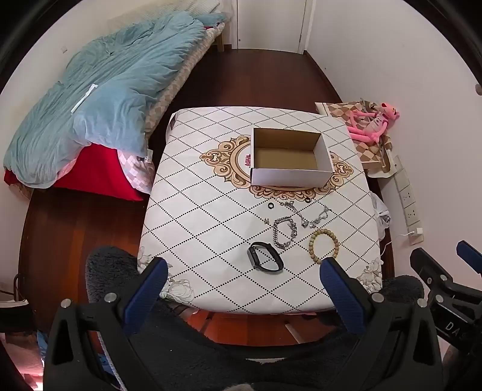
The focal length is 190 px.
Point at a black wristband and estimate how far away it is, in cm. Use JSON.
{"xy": [253, 257], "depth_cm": 33.7}
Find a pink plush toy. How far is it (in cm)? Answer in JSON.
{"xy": [387, 114], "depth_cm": 62.8}
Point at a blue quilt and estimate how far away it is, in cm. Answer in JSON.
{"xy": [131, 64], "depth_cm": 54.2}
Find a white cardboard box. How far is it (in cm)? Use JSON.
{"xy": [286, 158], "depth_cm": 45.7}
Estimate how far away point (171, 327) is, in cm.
26.1
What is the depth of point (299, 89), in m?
1.35
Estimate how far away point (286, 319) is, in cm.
67.4
